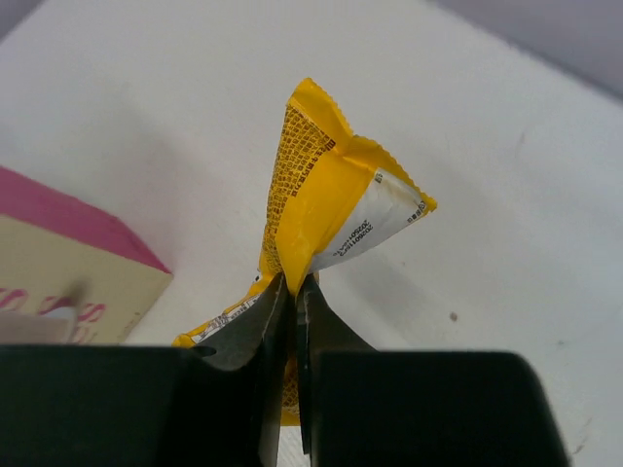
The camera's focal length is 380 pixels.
(1) I want to know how far the spot at pixel (55, 366) is from the camera.
Solution: The spot at pixel (55, 366) sits about 3.3 centimetres away.
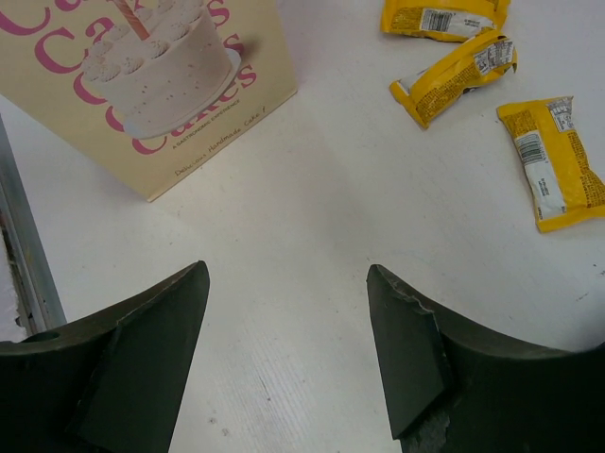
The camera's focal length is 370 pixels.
(2) I want to know how far the spot at pixel (186, 124) is from the camera.
Solution: The spot at pixel (186, 124) sits about 34.9 centimetres away.
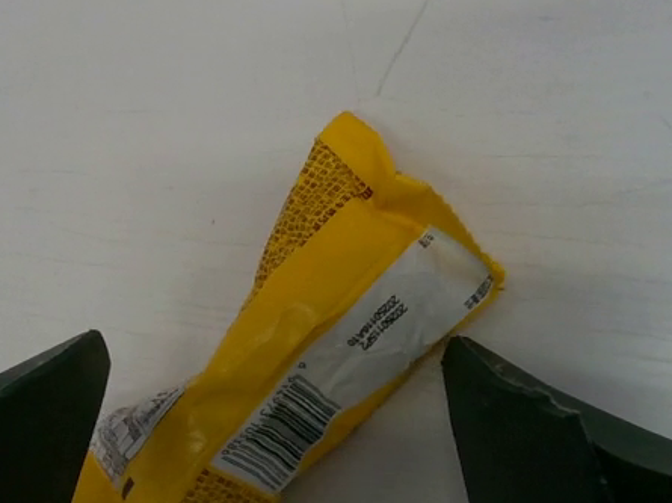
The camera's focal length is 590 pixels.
(3) I want to know how far the spot at pixel (406, 154) is from the camera.
Solution: The spot at pixel (406, 154) sits about 16.4 centimetres away.
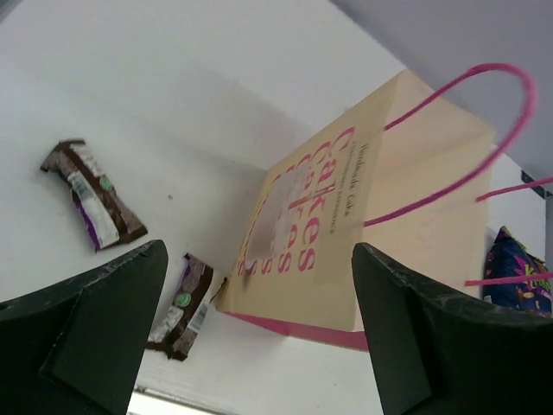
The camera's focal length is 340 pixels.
(4) I want to know how far the spot at pixel (175, 276) is from the camera.
Solution: The spot at pixel (175, 276) sits about 40.6 centimetres away.
